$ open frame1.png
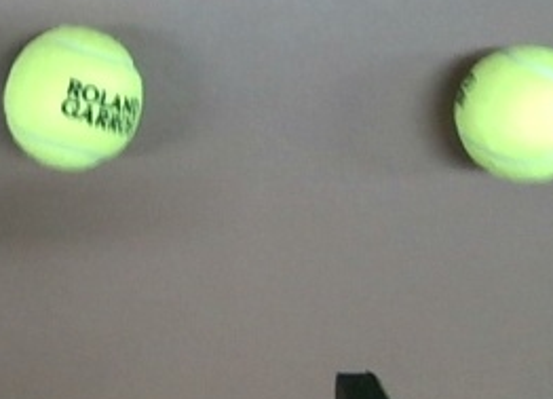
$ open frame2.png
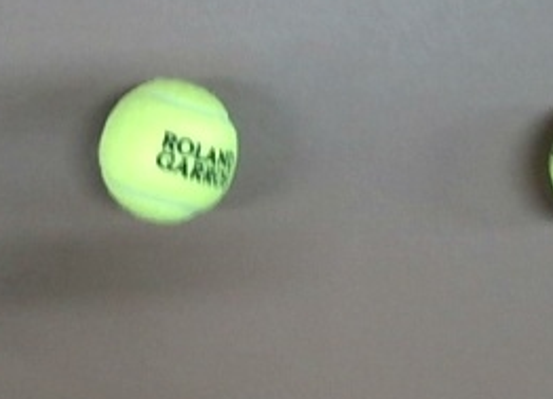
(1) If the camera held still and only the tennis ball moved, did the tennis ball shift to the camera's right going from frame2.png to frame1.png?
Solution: no
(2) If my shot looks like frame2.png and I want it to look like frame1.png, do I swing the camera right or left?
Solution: right
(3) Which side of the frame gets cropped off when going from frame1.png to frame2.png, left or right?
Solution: right
